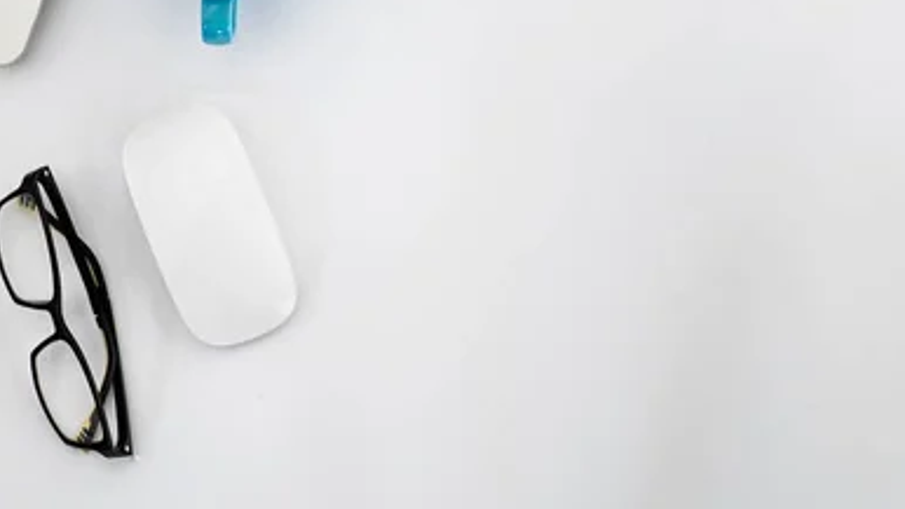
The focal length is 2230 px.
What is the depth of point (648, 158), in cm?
105.0
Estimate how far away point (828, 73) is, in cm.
105.0
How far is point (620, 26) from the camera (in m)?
1.05
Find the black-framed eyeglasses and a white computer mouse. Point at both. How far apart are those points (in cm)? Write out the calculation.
Black-framed eyeglasses: at (73, 317), depth ≈ 103.9 cm
White computer mouse: at (209, 226), depth ≈ 101.7 cm
Offset across the image ≈ 8.0 cm
Depth offset = 103.9 − 101.7 = 2.2 cm
Total distance = √(offset across the image² + depth offset²) = √(8.0² + 2.2²) = 8.3 cm
